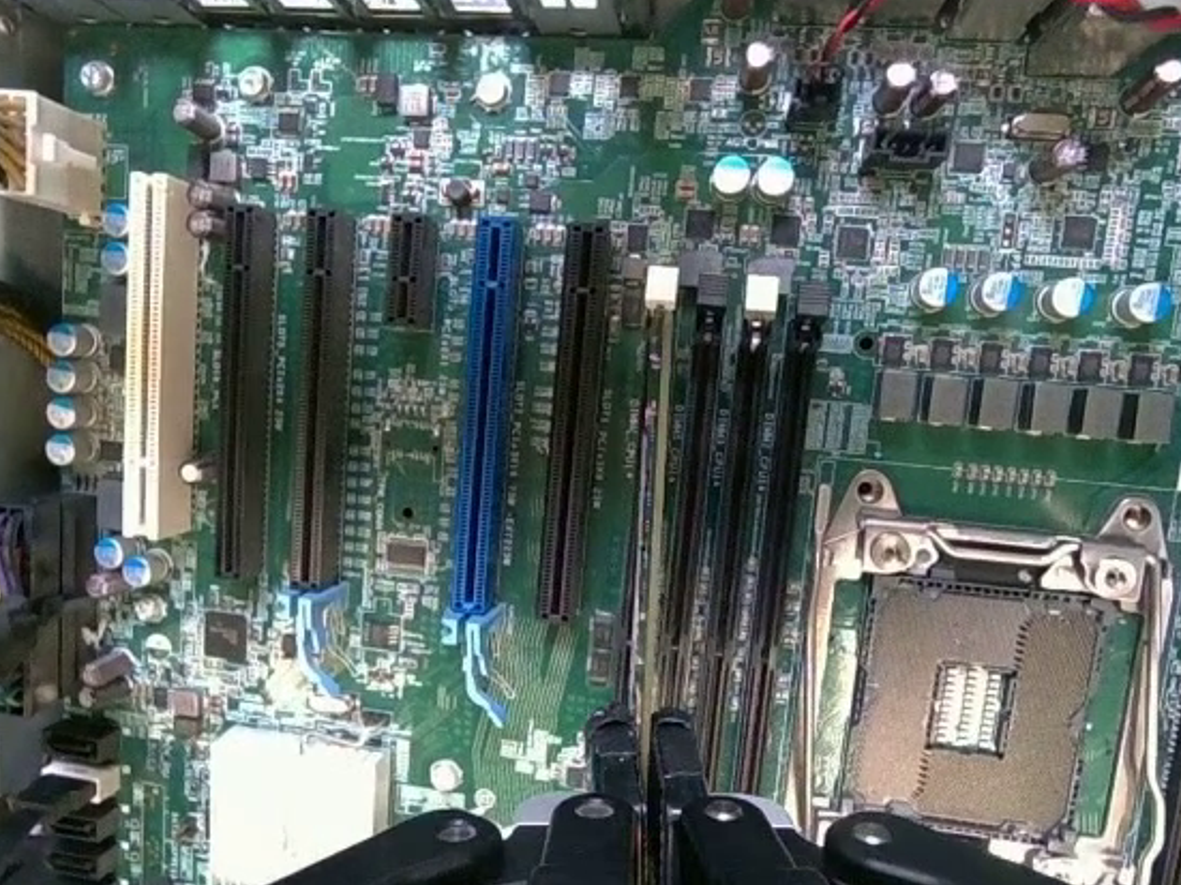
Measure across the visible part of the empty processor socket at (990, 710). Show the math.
Physical span ~ 4.7 cm
Edge pixels: (860, 689), (1076, 724)
Span in pixels = sqrt((1076 - 860)**2 + (724 - 689)**2) = 219 px
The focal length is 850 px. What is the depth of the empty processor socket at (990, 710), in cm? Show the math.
Depth = focal length * physical span / span in pixels = 850 * 4.7 / 219 = 18.2 cm
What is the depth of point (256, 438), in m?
0.206
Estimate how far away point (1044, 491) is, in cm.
18.3
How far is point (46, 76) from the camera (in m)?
0.206
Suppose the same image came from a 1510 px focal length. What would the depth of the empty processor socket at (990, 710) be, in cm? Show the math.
Depth = focal length * physical span / span in pixels = 1510 * 4.7 / 219 = 32.4 cm
